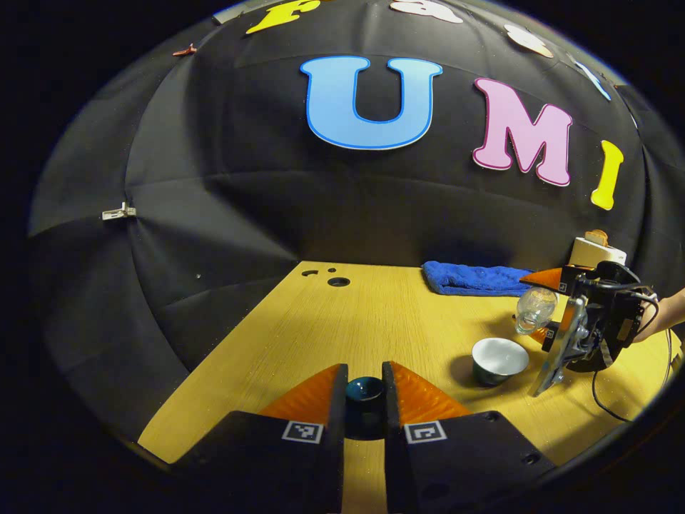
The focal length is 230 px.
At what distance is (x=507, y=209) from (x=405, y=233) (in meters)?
0.306

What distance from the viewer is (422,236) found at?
1.910ft

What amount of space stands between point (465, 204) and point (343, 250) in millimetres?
362

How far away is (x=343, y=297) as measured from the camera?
491mm

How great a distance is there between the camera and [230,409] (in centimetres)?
18.3

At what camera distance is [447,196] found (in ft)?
1.672

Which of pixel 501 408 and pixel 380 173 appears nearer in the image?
pixel 501 408

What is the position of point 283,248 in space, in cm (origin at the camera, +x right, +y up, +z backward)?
(-16.9, 2.7, -64.0)

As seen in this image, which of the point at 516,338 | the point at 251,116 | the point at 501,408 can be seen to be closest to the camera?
the point at 501,408

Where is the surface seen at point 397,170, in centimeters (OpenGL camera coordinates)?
(12.6, 23.4, -49.3)

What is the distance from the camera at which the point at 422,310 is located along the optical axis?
0.426 meters

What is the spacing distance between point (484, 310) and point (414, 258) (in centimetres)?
27.0

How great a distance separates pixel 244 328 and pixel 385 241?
428 mm

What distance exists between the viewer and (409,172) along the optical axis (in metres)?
0.491

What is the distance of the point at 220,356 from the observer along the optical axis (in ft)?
0.901

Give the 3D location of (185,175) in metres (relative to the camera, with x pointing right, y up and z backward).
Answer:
(-0.432, 0.252, -0.476)

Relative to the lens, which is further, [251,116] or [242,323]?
[251,116]

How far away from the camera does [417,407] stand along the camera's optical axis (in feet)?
0.236

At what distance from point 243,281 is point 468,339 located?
0.583m

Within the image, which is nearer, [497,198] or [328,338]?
[328,338]

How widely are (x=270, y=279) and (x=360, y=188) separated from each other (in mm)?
383

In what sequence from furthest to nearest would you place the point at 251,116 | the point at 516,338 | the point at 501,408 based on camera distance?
the point at 251,116 > the point at 516,338 > the point at 501,408

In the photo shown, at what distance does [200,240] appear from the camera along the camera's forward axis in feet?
1.750
